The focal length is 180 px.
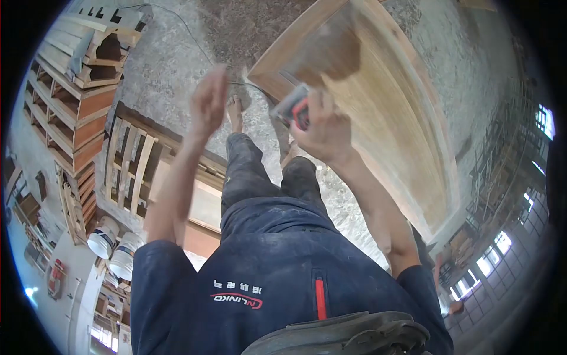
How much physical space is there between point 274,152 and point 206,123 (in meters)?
0.941

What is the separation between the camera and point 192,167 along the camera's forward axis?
0.309m

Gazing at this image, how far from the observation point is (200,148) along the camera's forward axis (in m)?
0.313

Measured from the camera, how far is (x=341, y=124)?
11.65 inches

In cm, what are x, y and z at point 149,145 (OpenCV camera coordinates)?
(-86.0, -23.6, 93.3)

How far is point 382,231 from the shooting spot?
0.962 feet

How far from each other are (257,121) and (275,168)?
14.41 inches

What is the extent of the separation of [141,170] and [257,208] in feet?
3.458

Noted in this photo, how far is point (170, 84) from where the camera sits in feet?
2.814

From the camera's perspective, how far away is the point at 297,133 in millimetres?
332

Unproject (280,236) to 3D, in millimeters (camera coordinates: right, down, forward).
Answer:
(-4, 89, 292)

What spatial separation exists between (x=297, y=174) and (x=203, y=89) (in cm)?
51.5

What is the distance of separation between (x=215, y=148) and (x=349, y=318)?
1.222 meters

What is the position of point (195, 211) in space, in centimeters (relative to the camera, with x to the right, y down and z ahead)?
(-62.1, 20.6, 118.6)

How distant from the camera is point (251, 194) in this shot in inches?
20.69

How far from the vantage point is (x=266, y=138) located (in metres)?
1.183

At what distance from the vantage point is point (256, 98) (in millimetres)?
1016

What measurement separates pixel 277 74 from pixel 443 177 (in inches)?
38.49
